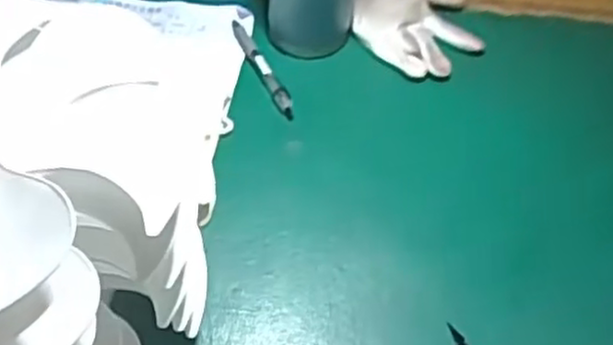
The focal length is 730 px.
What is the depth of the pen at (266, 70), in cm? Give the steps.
Edge pixels: (233, 20), (293, 118)
Actual span across the line of sight ≈ 10.7 cm
Span in the image = √((293 − 233)² + (118 − 20)²) = 115 px
Depth = focal length × actual span ÷ span in the image = 730 × 10.7 ÷ 115 = 67.9 cm
